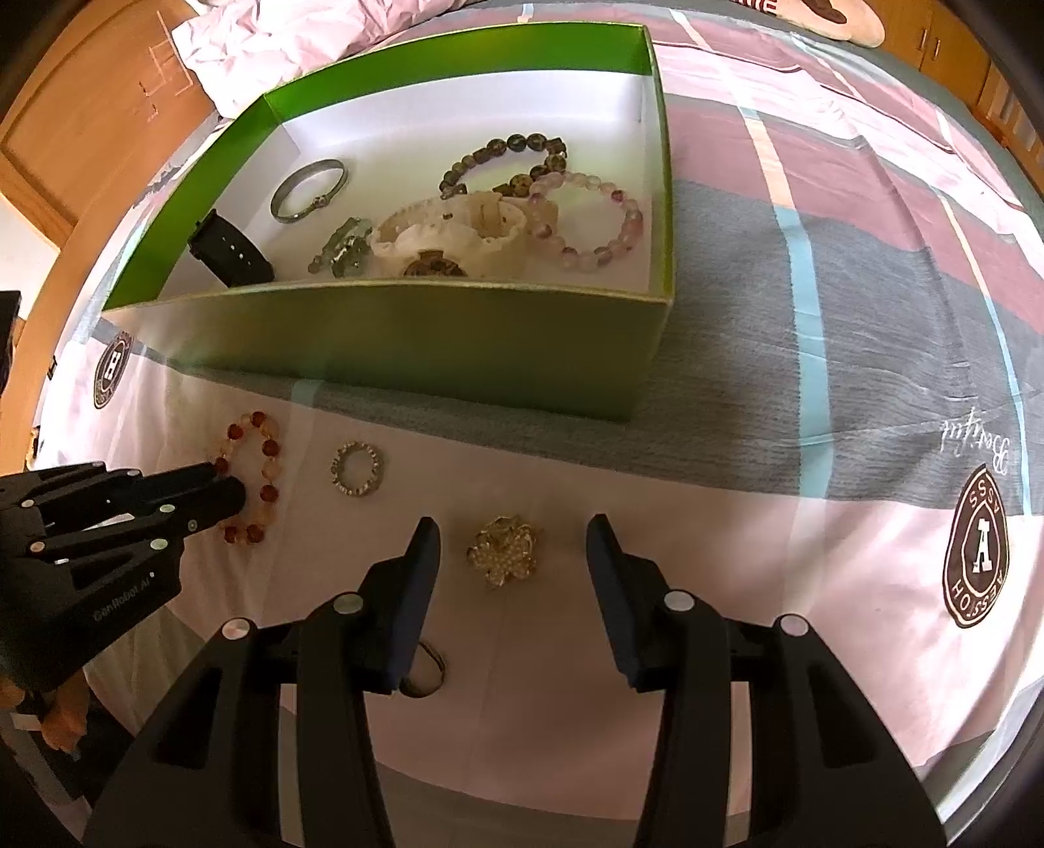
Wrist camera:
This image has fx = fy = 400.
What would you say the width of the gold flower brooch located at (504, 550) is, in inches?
I'd estimate 1.0in.

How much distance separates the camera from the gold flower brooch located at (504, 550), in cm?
Somewhere near 13.2cm.

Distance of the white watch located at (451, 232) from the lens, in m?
Approximately 0.129m.

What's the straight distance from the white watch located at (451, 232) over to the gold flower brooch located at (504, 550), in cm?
About 11.2cm apart.

